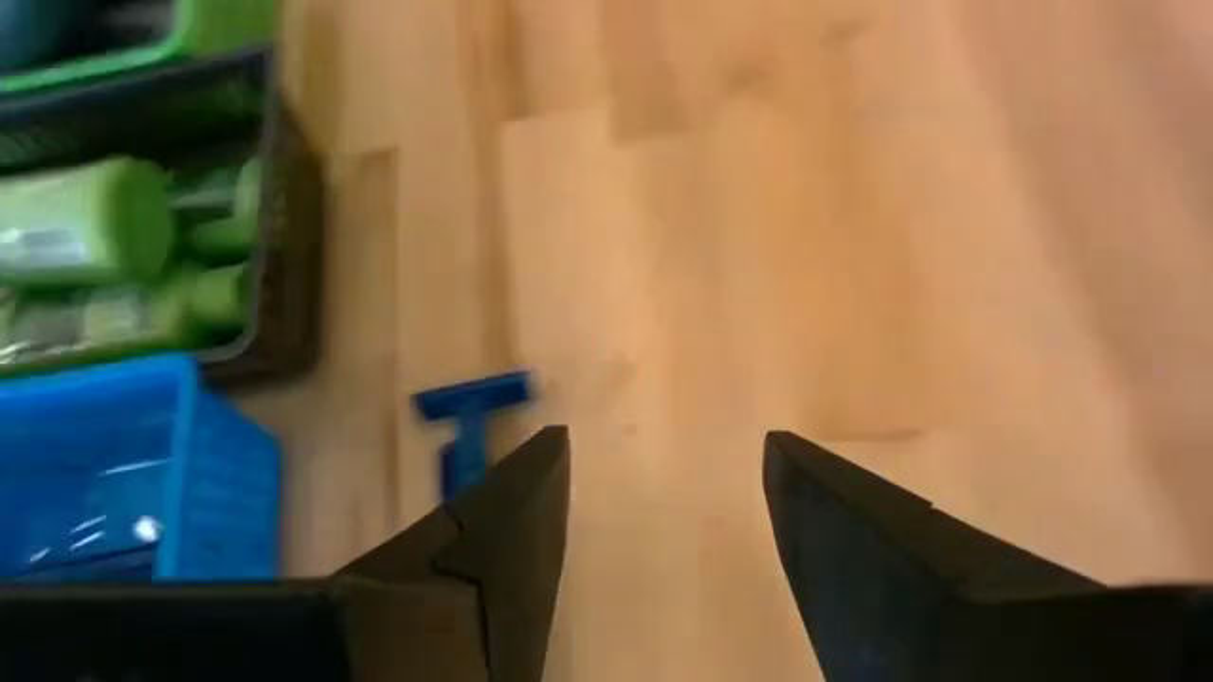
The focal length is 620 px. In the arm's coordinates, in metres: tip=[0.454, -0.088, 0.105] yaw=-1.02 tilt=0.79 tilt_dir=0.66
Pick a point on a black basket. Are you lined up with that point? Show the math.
Black basket: at (78, 124)
Going straight down, the gripper lands at: (677, 527)
Gap right in the picture ≈ -0.206 m
Gap up in the picture ≈ 0.135 m
Picture right, in the arm's axes = (cos(yaw), sin(yaw)) = (cos(-1.02), sin(-1.02)) = (0.523, -0.852)
Picture up, in the arm's axes = (-sin(yaw), cos(yaw)) = (0.852, 0.523)
Move = gap right · picture right + gap up · picture up = -0.206 · (0.523, -0.852) + 0.135 · (0.852, 0.523) = (0.007, 0.246) m
Target = tip + move = (0.454, -0.088) + (0.007, 0.246) = (0.461, 0.158) m
Distance to move = √(0.007² + 0.246²) = 0.246 m
Lined up (within 0.02 m)? 0.246 ≥ 0.02, so no
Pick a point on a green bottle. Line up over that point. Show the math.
Green bottle: at (86, 216)
Going straight down, the gripper lands at: (677, 527)
Gap right in the picture ≈ -0.177 m
Gap up in the picture ≈ 0.088 m
Picture right, in the arm's axes = (cos(yaw), sin(yaw)) = (cos(-1.02), sin(-1.02)) = (0.523, -0.852)
Picture up, in the arm's axes = (-sin(yaw), cos(yaw)) = (0.852, 0.523)
Move = gap right · picture right + gap up · picture up = -0.177 · (0.523, -0.852) + 0.088 · (0.852, 0.523) = (-0.018, 0.197) m
Target = tip + move = (0.454, -0.088) + (-0.018, 0.197) = (0.436, 0.109) m
Distance to move = √((-0.018)² + 0.197²) = 0.198 m
Lined up before moving (within 0.02 m)? 0.198 ≥ 0.02, so no
